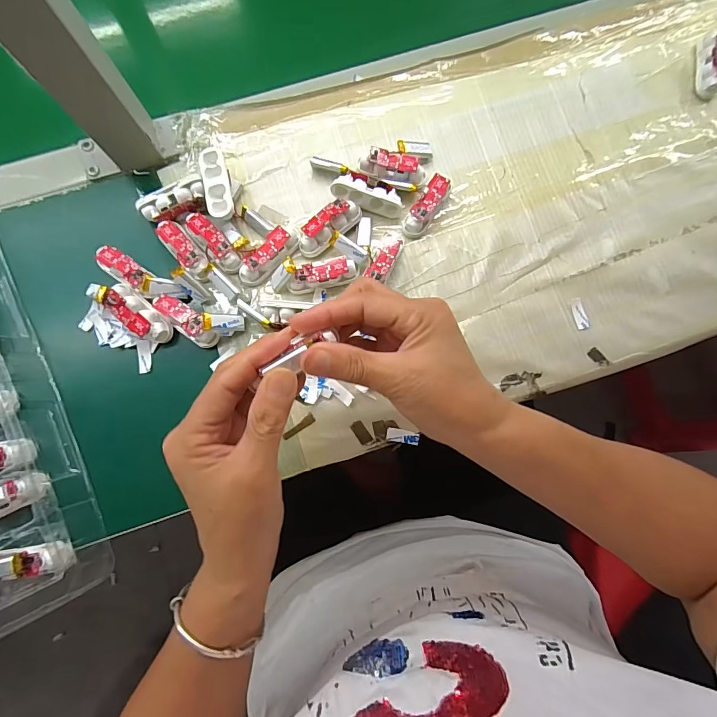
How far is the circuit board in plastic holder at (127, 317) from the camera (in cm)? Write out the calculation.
Opposite edges: (95, 283), (161, 344)
True size: about 7.4 cm
Apparent size = sqrt((161 - 95)^2 + (344 - 283)^2) = 90 px
Focal length: about 400 px
Distance = focal length * true size / apparent size = 400 * 7.4 / 90 = 32.9 cm
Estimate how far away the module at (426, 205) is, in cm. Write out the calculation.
Opposite edges: (446, 177), (406, 237)
True size: about 6.3 cm
Apparent size = sqrt((446 - 406)^2 + (237 - 177)^2) = 72 px
Distance = focal length * true size / apparent size = 400 * 6.3 / 72 = 35.0 cm
